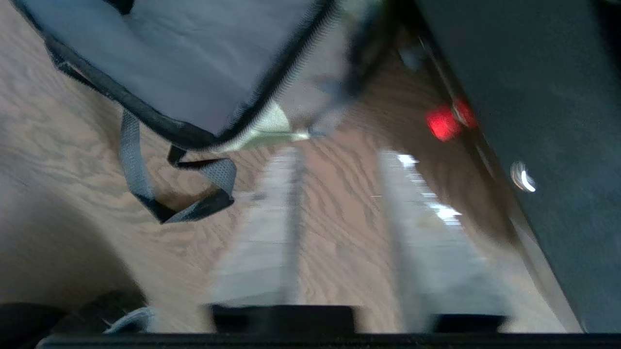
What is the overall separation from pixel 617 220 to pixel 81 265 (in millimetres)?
623

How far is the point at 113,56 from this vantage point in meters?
0.239

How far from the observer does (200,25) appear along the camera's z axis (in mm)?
350

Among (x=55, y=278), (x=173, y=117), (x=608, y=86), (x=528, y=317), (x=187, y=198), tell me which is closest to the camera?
(x=608, y=86)

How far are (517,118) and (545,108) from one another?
1.2 centimetres

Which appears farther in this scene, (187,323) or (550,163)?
(187,323)

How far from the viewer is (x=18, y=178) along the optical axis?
505 millimetres

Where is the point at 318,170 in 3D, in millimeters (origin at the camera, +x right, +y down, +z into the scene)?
(10, -7, 344)

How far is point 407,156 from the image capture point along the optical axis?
315 millimetres

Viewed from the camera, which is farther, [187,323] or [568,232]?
[187,323]

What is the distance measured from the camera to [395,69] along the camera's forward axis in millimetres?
305

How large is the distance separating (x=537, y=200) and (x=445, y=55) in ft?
0.292

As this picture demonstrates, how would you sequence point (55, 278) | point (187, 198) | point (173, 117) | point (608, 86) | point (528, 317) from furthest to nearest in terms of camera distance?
point (55, 278) → point (187, 198) → point (528, 317) → point (173, 117) → point (608, 86)

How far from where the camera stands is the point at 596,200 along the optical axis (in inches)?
5.92

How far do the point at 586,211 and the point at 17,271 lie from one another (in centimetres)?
77.3

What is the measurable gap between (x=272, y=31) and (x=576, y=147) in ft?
0.921

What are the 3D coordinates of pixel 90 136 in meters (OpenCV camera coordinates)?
(-0.311, -0.058, 0.441)

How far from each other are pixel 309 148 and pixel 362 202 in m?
0.082

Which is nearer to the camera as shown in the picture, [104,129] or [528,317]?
[528,317]

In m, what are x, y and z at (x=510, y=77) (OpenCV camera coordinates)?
(0.099, -0.049, 0.152)

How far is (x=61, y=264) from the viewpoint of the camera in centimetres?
50.5

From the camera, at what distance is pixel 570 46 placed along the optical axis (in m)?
0.140

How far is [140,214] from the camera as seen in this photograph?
0.436 meters
